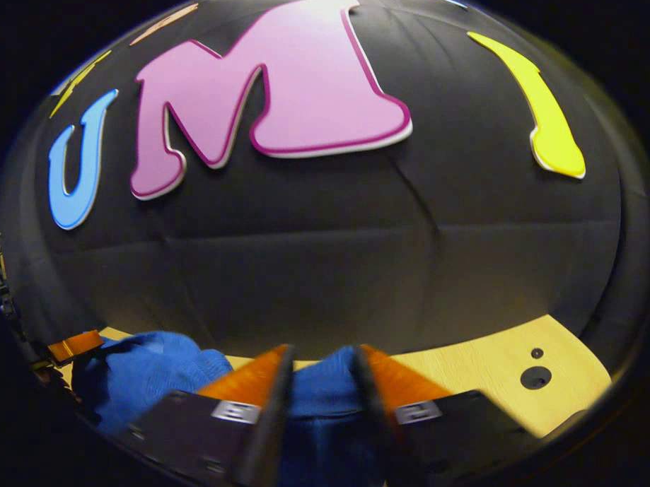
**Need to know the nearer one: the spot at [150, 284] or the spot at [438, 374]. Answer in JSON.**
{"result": "spot at [438, 374]"}

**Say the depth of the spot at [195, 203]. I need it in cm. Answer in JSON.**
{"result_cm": 23.5}

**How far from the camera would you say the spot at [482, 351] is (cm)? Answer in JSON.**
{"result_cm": 25.3}

